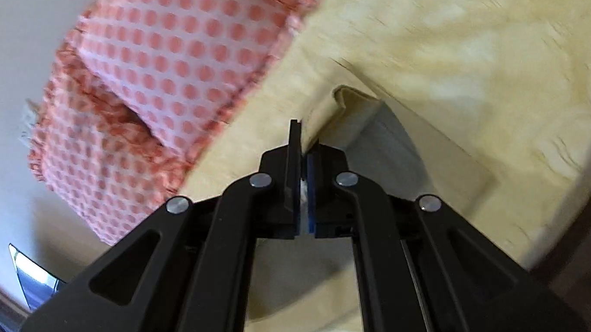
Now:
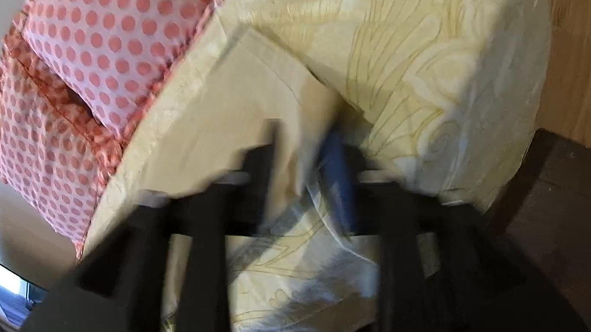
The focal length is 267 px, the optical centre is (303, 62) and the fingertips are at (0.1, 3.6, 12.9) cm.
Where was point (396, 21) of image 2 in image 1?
[527, 82]
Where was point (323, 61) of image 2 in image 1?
[451, 121]
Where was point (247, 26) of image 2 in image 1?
[341, 63]
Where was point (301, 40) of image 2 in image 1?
[419, 91]
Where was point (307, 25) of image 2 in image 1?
[423, 74]
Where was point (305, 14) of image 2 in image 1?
[418, 59]
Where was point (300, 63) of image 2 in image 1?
[425, 121]
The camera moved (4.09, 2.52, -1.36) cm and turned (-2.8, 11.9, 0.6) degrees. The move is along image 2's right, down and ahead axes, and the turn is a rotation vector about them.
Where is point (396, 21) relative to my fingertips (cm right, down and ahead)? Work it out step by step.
Same point in image 1: (527, 82)
Lens distortion: too large to triangulate
Depth ≈ 13.6 cm
Right of the camera ≈ 5.0 cm
Down from the camera ≈ -2.2 cm
From the fingertips = (right, down, depth) - fingertips = (5.0, -2.2, 13.6) - (0.1, 3.6, 12.9) = (4.9, -5.8, 0.7) cm
Would closing now pinch that exact spot? no
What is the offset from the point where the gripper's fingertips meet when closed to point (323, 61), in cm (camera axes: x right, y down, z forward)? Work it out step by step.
Same point in image 1: (451, 121)
Lens distortion: too large to triangulate
Depth ≈ 16.0 cm
Right of the camera = (x - centre x) * depth / focal length = (323 - 303) * 16.0 / 267 = 1.2 cm
Down from the camera = (y - centre y) * depth / focal length = (61 - 62) * 16.0 / 267 = -0.1 cm
From the fingertips = (right, down, depth) - fingertips = (1.2, -0.1, 16.0) - (0.1, 3.6, 12.9) = (1.1, -3.7, 3.1) cm
Would closing now pinch that exact spot? no
